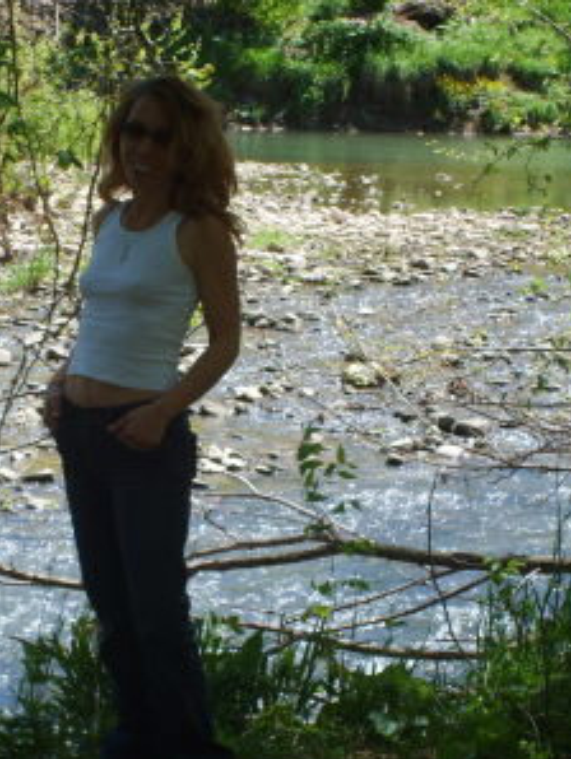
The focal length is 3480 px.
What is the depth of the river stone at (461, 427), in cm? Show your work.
Endpoints: (434, 420), (488, 427)
Real size ≈ 29.0 cm
Size in pixels = √((488 - 434)² + (427 - 420)²) = 54 px
Distance = focal length · real size / size in pixels = 3480 · 29.0 / 54 = 1868.9 cm
